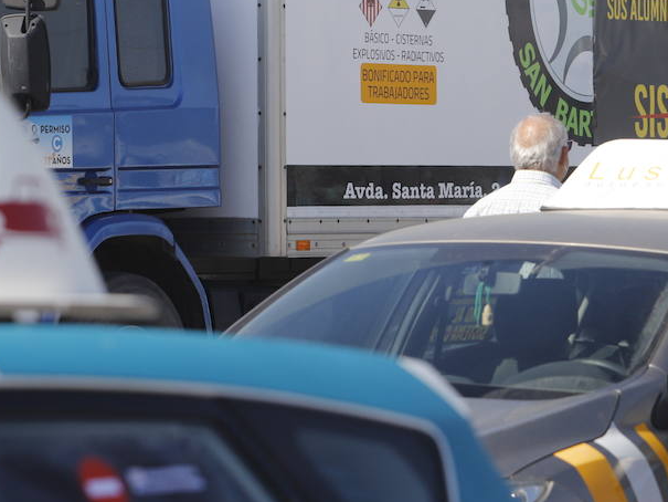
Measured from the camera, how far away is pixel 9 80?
29.2 ft

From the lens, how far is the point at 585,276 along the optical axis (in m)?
5.82

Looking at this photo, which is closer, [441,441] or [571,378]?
[441,441]

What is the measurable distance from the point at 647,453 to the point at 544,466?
1.19 ft

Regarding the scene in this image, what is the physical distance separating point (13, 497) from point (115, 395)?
0.59ft

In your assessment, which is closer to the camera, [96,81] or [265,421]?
[265,421]

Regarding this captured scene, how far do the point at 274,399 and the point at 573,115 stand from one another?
982 centimetres

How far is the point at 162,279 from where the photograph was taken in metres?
10.2

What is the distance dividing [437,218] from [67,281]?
9005 millimetres

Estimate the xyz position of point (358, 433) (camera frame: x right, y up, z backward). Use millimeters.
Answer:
(31, -231, -2447)

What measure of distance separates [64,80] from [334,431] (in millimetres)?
7222

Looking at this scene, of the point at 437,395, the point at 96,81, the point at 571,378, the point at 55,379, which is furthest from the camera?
the point at 96,81

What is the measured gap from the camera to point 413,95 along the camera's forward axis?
11.2 meters

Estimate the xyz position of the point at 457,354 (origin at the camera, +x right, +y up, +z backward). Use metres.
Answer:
(0.37, -0.31, -5.75)

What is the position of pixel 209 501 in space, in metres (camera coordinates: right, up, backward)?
(-0.14, -0.29, -2.26)

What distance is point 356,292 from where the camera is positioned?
20.1 ft

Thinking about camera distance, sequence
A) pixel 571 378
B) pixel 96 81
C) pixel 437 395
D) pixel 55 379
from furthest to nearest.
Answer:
pixel 96 81 > pixel 571 378 > pixel 437 395 > pixel 55 379

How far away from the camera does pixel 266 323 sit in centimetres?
614

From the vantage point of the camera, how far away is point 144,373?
89.1 inches

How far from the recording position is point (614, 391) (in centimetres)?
525

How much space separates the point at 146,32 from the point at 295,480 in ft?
25.3

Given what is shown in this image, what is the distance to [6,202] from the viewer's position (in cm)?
229
